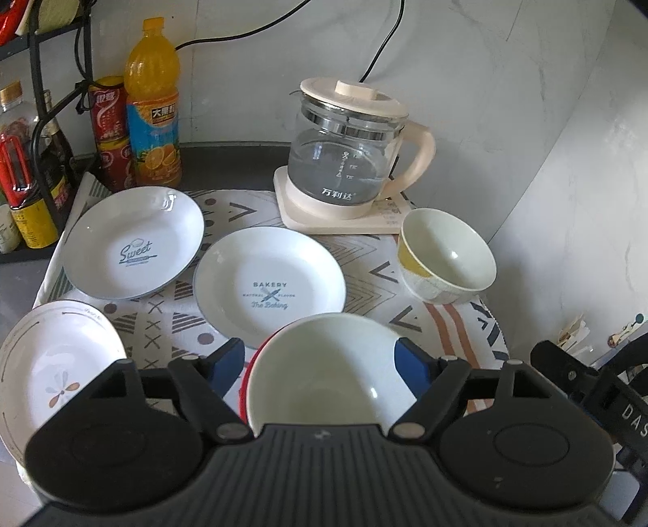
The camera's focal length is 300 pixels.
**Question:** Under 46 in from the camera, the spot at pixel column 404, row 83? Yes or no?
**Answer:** yes

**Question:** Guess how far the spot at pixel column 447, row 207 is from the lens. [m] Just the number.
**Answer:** 0.78

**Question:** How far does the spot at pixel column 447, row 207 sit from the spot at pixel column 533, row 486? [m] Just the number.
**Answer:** 0.84

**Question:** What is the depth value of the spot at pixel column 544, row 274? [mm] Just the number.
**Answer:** 764

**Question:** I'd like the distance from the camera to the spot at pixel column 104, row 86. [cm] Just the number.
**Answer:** 28

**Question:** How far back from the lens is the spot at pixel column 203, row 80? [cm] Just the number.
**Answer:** 38

